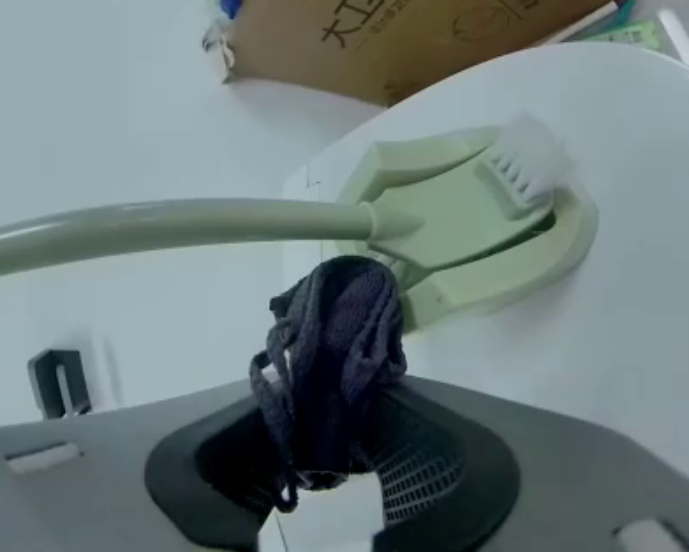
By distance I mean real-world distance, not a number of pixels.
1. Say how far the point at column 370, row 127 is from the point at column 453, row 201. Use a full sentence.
From the point at column 370, row 127 to the point at column 453, row 201 it is 217 mm.
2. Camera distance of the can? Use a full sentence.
I don't see any can in this image.
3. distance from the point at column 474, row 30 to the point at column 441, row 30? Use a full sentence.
The real-world distance between the point at column 474, row 30 and the point at column 441, row 30 is approximately 80 mm.
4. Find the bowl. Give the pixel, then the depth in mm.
I can't answer that: there isn't a bowl in the photo.
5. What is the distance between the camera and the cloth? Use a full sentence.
The cloth sits 97 mm from the camera.
